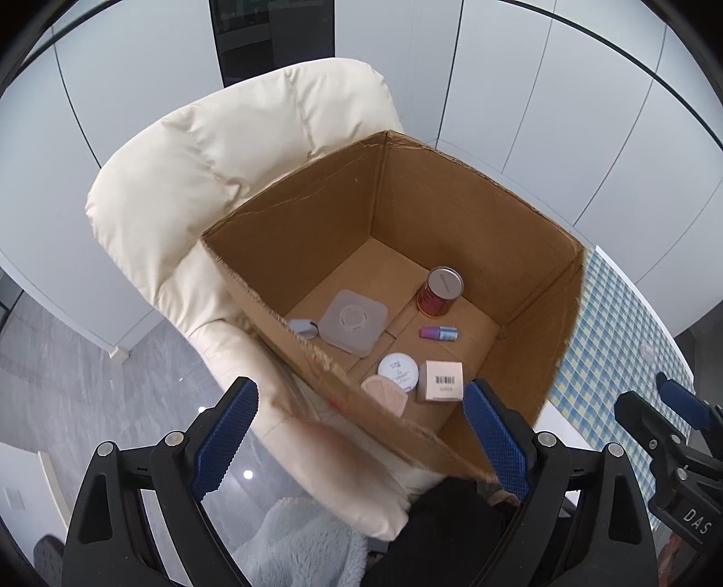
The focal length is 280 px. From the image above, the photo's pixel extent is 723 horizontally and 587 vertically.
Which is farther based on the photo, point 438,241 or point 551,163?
point 551,163

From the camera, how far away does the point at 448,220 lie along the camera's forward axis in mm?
353

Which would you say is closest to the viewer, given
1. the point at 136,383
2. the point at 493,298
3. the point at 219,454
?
the point at 219,454

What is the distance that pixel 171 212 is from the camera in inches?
9.87

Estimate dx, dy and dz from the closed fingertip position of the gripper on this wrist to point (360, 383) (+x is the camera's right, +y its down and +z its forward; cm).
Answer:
(0.1, 6.8, 23.1)

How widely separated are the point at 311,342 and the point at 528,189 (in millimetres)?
1355

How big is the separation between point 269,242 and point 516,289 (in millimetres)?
329

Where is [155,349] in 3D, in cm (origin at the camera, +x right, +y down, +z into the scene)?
(-74.2, 15.8, 79.9)

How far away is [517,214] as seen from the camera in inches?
10.86

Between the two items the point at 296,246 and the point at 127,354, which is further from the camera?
the point at 127,354

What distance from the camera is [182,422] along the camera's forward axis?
0.691m

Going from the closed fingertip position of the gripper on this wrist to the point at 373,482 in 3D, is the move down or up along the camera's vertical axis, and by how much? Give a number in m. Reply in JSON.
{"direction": "down", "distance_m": 0.141}

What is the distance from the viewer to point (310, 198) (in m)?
0.295

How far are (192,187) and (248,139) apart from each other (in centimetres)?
10.3

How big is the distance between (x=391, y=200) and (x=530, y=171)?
114.7cm

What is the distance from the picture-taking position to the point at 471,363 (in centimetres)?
39.0

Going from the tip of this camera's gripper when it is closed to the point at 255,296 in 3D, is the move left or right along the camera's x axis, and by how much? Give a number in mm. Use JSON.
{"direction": "left", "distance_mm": 71}

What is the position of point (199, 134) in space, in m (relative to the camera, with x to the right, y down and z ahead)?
(-0.204, -0.217, 0.259)

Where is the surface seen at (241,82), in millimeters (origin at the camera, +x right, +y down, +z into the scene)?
(-167, -315, 269)

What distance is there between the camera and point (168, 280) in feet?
0.883

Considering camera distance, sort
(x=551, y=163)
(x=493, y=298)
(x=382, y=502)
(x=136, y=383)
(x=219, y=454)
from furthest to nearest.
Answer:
1. (x=551, y=163)
2. (x=136, y=383)
3. (x=493, y=298)
4. (x=382, y=502)
5. (x=219, y=454)

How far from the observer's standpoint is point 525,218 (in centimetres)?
27.1

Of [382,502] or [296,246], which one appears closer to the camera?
[382,502]

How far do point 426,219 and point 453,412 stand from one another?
0.903 ft

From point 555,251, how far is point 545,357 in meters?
0.145

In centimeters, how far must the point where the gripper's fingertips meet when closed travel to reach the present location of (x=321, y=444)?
15.2

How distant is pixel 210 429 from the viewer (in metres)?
0.071
